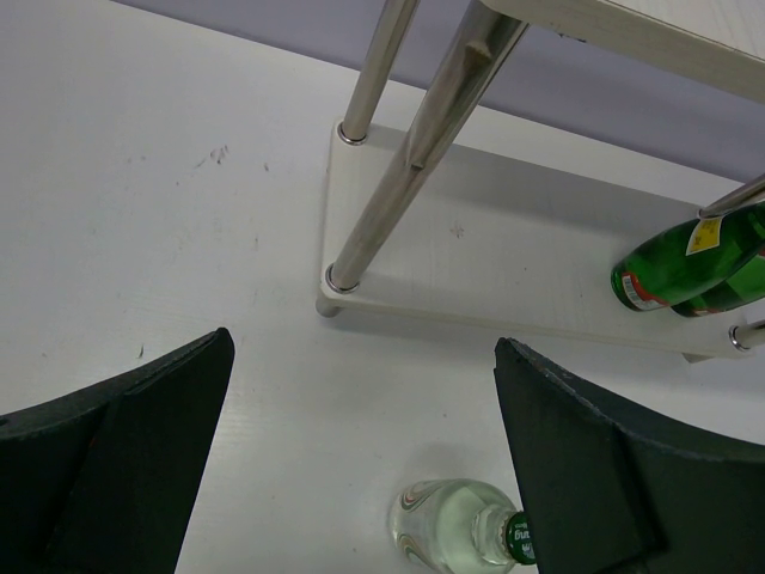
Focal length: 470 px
| gripper lateral delta to the green-capped bottle @ (697,254) (mm; positive means right) | +282 |
| the silver leg @ (384,56) offset left or right of the fingertips (mm; use signs: + is right) | +5 |
| the silver leg @ (384,56) forward offset from fingertips along the gripper's axis (mm) | 303 |
| the green-capped bottle @ (697,254) depth along approach from fingertips (mm) | 206 |
